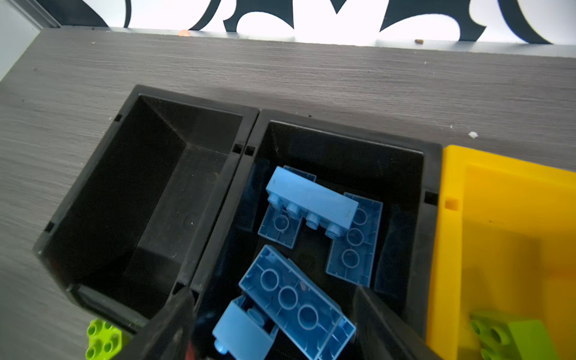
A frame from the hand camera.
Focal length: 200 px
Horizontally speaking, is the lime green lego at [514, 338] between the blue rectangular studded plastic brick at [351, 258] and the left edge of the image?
no
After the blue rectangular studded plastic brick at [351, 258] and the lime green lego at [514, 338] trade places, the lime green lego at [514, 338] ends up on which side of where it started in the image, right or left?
left
